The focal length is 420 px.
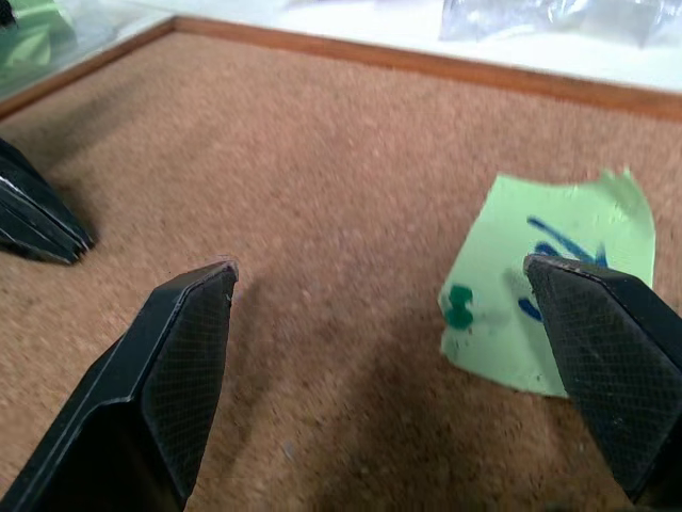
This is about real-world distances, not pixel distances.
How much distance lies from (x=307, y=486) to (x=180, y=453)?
0.115 feet

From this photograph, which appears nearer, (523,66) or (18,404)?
(18,404)

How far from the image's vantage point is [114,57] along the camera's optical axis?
0.27 metres

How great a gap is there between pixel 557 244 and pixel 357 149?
3.29 inches

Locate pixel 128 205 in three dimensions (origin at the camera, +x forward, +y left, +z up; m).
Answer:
(0.163, 0.081, 0.020)

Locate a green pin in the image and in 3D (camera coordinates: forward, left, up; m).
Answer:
(460, 305), at (0.117, -0.035, -0.014)

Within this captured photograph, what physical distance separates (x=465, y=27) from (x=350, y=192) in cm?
18.1

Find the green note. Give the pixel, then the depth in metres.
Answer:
(503, 288), 0.119 metres

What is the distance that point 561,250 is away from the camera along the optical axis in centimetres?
12.5

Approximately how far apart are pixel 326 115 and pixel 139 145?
0.09 metres

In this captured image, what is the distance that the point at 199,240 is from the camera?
14.5 centimetres

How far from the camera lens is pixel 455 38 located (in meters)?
0.26

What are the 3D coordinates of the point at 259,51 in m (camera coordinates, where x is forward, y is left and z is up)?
(0.253, 0.047, 0.124)

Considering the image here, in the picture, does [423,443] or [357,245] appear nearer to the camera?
[423,443]

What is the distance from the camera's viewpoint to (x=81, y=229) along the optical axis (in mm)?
148

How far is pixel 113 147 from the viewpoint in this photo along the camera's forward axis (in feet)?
0.64

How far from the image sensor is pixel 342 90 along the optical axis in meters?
0.21

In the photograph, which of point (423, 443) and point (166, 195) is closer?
point (423, 443)

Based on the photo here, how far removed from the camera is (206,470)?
94 mm
